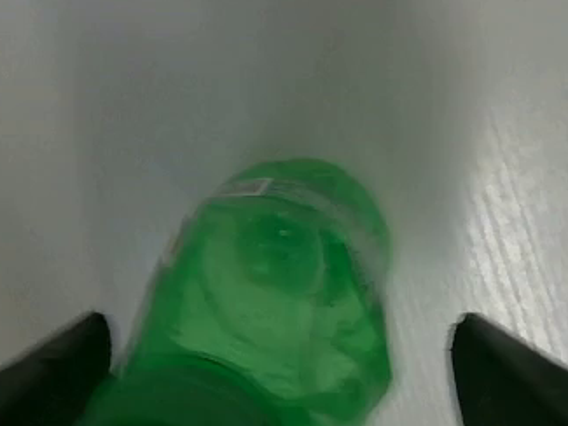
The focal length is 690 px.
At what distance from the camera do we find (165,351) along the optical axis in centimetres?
10.2

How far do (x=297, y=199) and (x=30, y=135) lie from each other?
142mm

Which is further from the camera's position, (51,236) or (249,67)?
(51,236)

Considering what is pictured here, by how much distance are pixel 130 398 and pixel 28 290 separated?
0.187 metres

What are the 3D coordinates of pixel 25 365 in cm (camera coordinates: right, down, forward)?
(-4.1, 2.4, 10.8)

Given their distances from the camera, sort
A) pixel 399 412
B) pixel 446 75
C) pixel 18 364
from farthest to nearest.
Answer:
pixel 399 412 → pixel 446 75 → pixel 18 364

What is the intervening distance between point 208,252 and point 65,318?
15.7cm

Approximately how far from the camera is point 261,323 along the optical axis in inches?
4.51

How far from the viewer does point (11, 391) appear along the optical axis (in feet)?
0.321

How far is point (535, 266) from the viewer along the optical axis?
0.231 meters

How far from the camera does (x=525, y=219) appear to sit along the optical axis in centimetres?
22.8

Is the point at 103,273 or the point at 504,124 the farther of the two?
the point at 103,273

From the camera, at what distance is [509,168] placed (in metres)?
0.225

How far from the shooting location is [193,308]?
0.366 ft

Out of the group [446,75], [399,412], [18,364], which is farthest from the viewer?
[399,412]

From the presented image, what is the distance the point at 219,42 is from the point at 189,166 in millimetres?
43

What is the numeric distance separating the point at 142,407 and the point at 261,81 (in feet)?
0.526

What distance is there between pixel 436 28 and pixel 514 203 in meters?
0.063

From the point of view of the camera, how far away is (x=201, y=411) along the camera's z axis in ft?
0.291

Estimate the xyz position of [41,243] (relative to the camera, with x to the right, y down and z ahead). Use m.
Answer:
(-0.089, 0.011, 0.254)

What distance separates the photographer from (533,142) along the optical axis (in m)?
0.222

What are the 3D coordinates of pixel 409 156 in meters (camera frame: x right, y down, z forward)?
(0.042, -0.019, 0.229)
